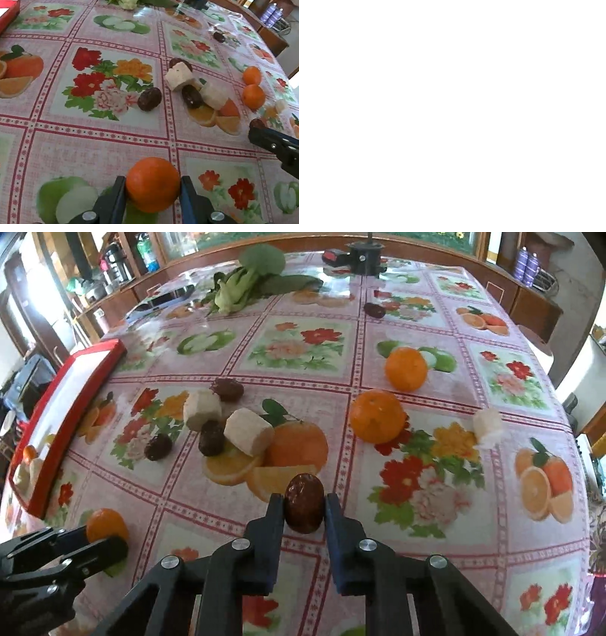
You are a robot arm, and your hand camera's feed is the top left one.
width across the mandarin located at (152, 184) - 0.034 metres
